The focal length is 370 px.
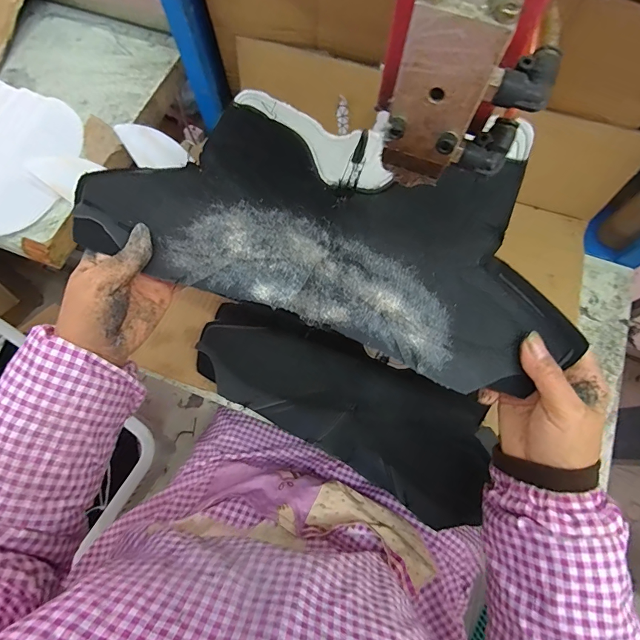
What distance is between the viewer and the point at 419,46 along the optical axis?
0.449 feet

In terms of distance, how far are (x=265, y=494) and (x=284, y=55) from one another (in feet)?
1.87

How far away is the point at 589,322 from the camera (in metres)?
0.50

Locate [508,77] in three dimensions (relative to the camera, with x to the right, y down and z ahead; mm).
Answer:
(75, -97, 150)

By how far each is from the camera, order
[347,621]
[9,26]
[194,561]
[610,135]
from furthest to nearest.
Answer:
[9,26] → [610,135] → [194,561] → [347,621]

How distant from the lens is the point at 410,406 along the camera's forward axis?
1.397 ft

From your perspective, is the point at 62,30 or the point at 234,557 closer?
the point at 234,557

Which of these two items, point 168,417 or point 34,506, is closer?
point 34,506

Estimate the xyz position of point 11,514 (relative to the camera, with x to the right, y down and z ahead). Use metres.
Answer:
(-0.231, 0.146, 0.281)

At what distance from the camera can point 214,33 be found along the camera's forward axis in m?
0.48

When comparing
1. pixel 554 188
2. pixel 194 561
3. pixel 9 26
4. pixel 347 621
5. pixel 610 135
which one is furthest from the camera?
pixel 9 26

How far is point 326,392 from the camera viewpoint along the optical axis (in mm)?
417

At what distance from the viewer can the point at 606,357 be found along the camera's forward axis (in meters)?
0.48

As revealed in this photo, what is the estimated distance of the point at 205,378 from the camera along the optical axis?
468 millimetres

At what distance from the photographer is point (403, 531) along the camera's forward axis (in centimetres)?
45.5

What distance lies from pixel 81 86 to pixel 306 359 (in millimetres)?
533

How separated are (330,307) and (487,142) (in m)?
0.17

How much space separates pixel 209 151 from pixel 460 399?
35.6cm

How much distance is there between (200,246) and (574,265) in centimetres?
49.5

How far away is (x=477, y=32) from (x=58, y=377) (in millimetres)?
328

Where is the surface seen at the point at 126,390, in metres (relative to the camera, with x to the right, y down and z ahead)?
(-0.172, 0.062, 0.333)

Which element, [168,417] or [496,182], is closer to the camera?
[496,182]

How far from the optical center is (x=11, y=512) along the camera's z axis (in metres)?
0.28
